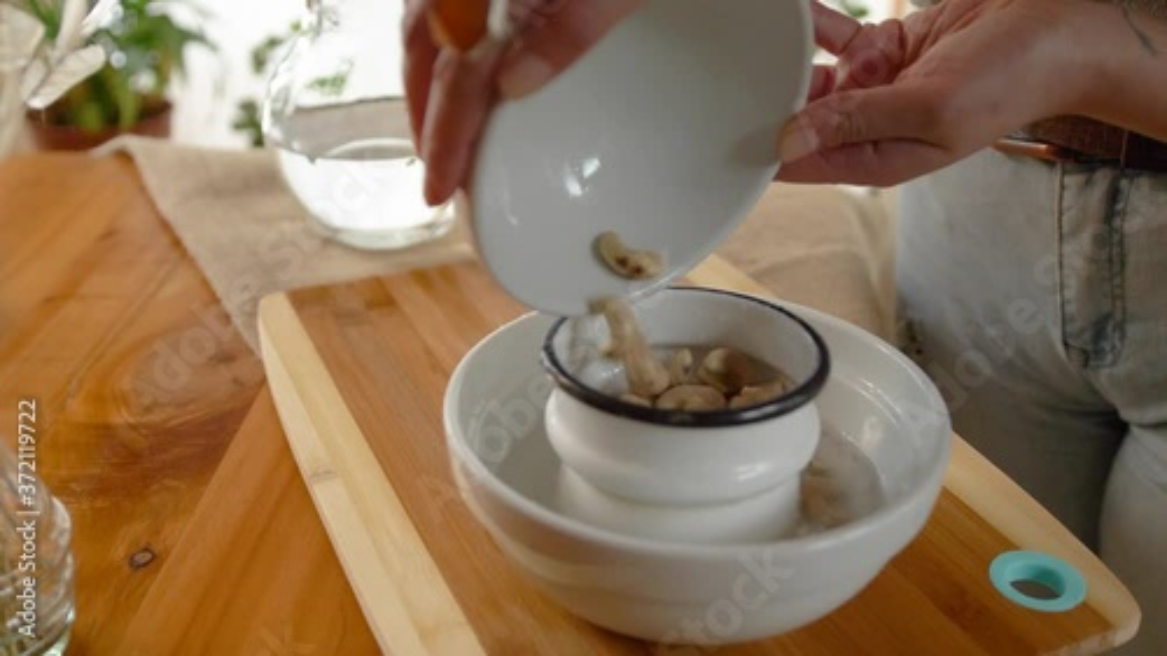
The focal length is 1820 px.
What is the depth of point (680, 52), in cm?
86.2
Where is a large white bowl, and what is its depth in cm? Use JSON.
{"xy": [692, 570], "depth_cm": 74.0}
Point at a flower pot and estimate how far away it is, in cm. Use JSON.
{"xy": [94, 138], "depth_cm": 187.6}
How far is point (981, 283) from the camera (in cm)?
108.5
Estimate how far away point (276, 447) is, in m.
0.984
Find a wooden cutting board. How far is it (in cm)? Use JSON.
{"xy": [484, 603], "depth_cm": 83.9}
